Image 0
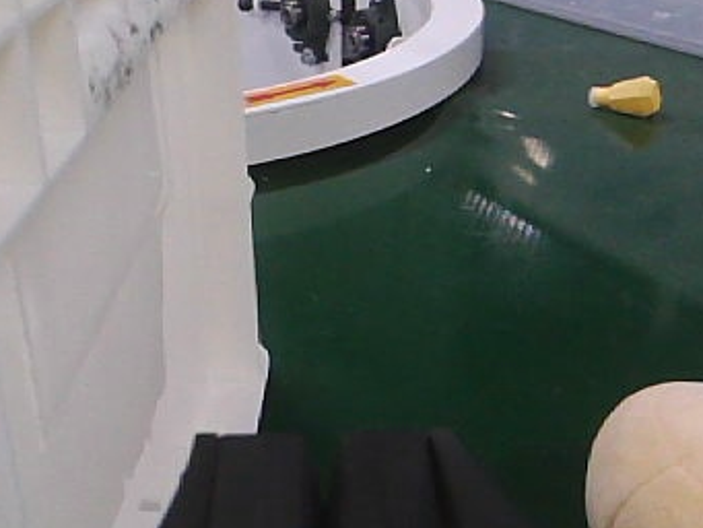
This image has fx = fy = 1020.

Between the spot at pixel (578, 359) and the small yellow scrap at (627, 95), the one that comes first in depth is the spot at pixel (578, 359).
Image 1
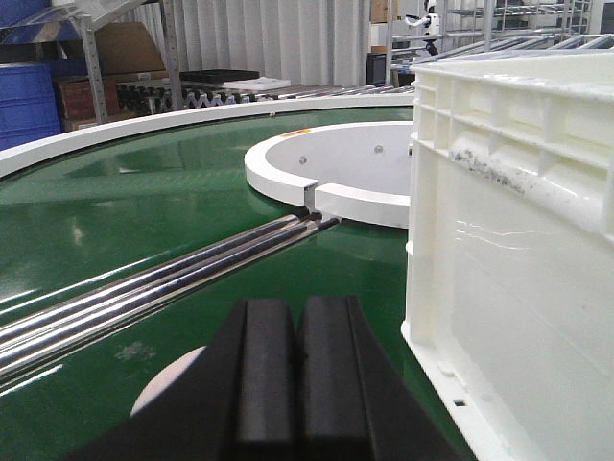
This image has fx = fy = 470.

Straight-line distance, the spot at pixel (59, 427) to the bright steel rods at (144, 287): 20.0 centimetres.
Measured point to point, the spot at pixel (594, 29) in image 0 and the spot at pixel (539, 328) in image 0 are 47.1 centimetres apart.
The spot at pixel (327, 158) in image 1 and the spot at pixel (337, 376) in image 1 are 101.3 centimetres apart.
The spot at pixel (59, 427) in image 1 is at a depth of 32.7 centimetres.
